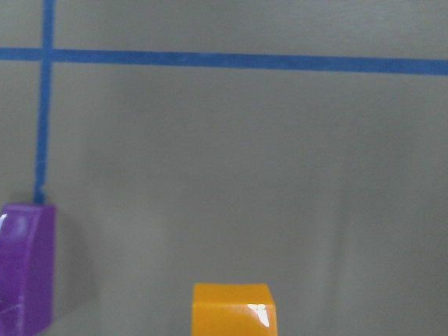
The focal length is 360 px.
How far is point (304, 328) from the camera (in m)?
0.251
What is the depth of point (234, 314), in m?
0.130
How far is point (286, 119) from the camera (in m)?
0.250
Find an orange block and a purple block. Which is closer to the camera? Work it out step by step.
Orange block: at (234, 321), depth ≈ 13.0 cm
Purple block: at (15, 313), depth ≈ 24.4 cm
Comparison: 13.0 < 24.4
Closer: orange block
